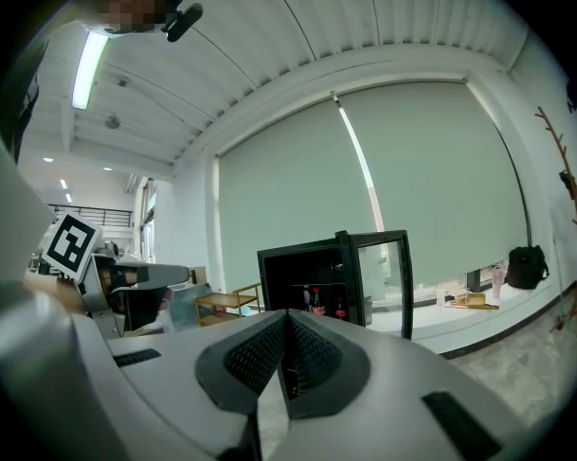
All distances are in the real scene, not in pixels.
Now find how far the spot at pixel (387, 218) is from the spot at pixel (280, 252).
93.3 cm
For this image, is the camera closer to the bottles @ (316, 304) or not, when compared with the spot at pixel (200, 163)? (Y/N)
Y
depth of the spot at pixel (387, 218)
99.1 cm
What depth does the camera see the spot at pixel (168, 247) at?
216.2 cm
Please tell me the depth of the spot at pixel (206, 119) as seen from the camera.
156.8 cm
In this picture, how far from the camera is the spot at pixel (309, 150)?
132.2 cm
